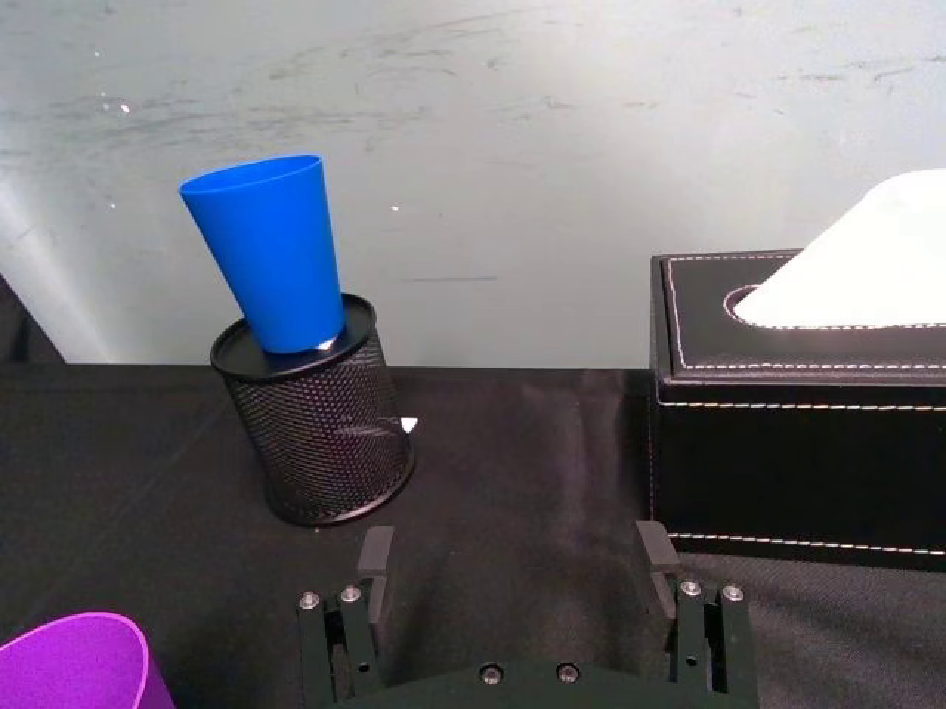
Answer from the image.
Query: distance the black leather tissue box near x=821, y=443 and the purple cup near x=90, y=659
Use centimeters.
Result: 25.9 cm
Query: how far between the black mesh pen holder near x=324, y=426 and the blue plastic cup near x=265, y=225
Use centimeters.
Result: 9.6 cm
